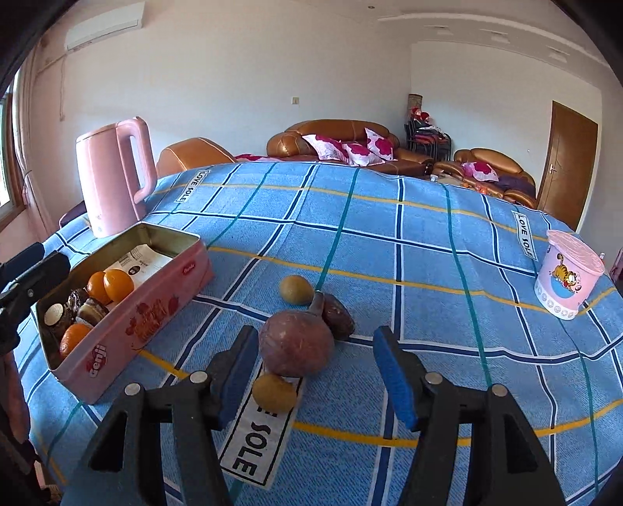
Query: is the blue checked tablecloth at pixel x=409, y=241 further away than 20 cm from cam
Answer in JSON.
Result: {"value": true}
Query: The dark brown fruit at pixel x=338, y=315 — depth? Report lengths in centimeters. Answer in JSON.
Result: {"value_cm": 16.6}
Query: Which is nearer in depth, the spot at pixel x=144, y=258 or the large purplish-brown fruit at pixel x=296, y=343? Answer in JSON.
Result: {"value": "large purplish-brown fruit at pixel x=296, y=343"}
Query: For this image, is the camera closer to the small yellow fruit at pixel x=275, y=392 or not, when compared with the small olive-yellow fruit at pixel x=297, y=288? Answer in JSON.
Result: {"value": true}
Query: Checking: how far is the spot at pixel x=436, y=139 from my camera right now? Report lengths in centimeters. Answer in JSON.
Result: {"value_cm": 290.2}
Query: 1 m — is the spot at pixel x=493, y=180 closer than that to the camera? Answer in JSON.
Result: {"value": false}
